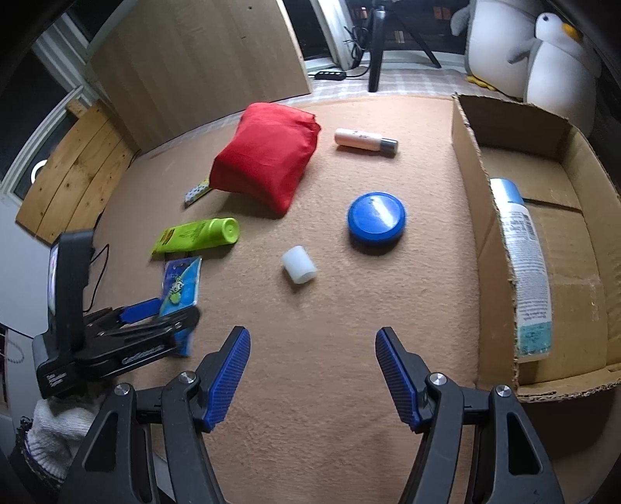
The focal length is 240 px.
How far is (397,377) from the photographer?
0.082 metres

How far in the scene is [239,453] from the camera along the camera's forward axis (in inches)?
6.07

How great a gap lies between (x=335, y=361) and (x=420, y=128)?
0.272m

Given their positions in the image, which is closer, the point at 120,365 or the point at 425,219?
the point at 120,365

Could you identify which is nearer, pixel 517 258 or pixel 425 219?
pixel 517 258

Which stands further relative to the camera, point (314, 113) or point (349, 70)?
point (349, 70)

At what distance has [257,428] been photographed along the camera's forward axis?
0.161 m

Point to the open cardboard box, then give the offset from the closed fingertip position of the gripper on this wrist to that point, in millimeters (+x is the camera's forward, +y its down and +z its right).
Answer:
[489, 248], offset (-3, -50, 116)

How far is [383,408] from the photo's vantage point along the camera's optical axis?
5.61 inches

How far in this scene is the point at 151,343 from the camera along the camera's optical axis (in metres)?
0.143

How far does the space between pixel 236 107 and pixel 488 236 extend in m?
0.489

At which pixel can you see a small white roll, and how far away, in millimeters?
[299,265], 194 millimeters

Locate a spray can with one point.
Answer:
(522,267)

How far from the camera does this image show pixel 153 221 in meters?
0.331

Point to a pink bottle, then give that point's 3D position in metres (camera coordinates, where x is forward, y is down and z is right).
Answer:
(365, 141), at (0.228, -0.137, 0.057)

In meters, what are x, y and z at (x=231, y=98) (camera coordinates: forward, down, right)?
(0.374, -0.345, -0.163)

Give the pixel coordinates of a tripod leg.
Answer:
(376, 58)

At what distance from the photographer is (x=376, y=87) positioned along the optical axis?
28.9 centimetres

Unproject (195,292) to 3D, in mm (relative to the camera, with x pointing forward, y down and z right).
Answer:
(232, 25, -123)

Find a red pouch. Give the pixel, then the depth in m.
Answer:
(268, 155), 0.220 m

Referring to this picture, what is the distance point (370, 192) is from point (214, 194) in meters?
0.204

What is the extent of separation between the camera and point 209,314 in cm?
21.9

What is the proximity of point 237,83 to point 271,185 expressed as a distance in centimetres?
31.8
